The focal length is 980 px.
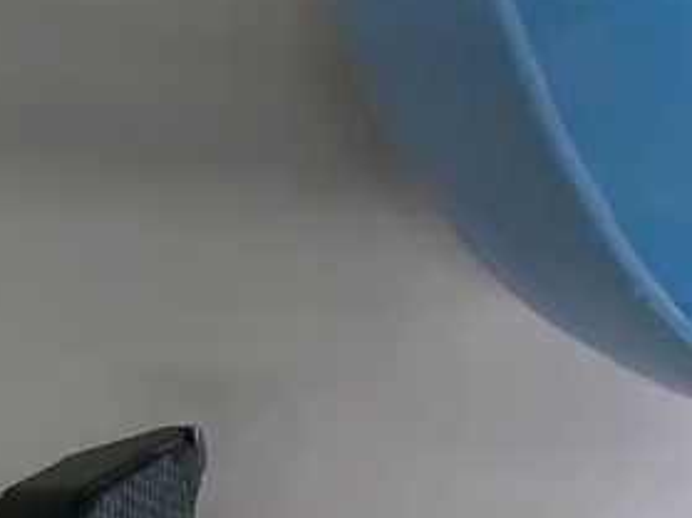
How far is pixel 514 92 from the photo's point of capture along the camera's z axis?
77mm

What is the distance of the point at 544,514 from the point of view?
150 mm

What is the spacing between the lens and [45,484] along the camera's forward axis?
0.082 metres

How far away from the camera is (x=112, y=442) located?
10.1 centimetres

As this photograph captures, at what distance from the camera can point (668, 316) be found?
0.081 m

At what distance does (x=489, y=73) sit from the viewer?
0.259 feet

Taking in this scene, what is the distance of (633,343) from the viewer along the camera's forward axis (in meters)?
0.091
